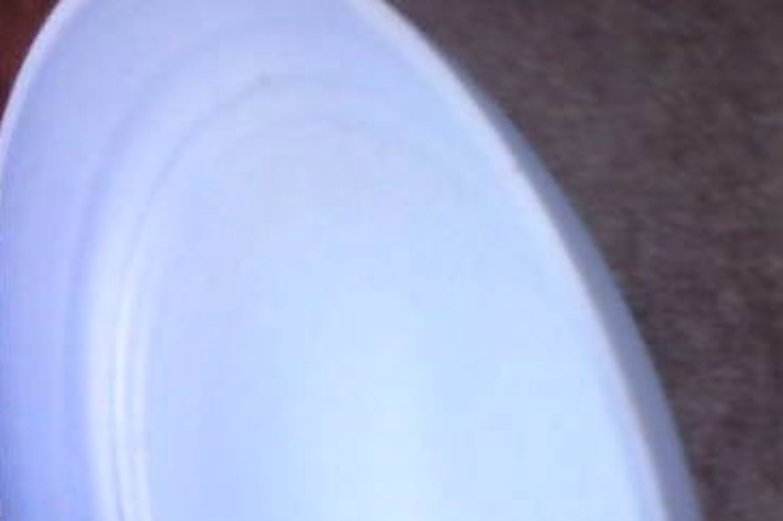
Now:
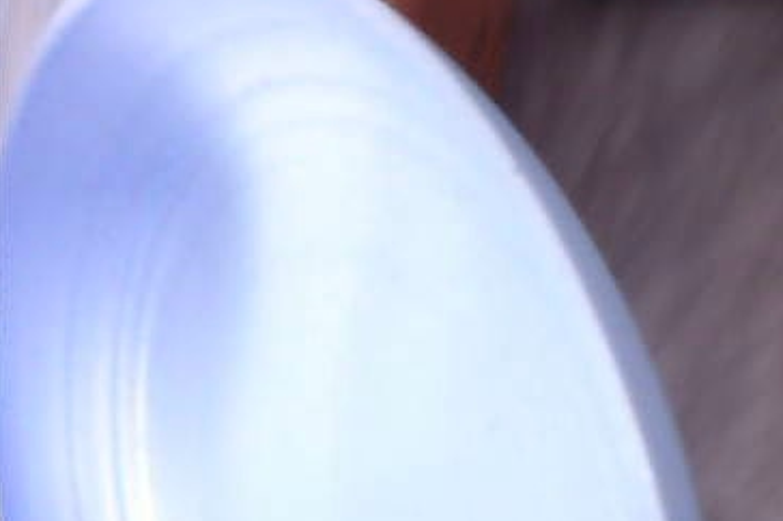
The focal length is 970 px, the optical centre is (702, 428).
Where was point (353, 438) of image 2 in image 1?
out of view
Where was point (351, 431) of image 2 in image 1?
out of view
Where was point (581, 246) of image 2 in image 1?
moved
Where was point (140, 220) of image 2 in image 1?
out of view
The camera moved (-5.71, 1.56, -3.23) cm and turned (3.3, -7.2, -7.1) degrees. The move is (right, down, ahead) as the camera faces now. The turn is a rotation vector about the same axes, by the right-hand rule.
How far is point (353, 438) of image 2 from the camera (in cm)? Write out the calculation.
In image 1: out of view, so can't triangulate
Depth by eye ≈ 17.0 cm
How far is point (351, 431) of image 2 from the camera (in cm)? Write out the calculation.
In image 1: out of view, so can't triangulate
Depth by eye ≈ 17.1 cm
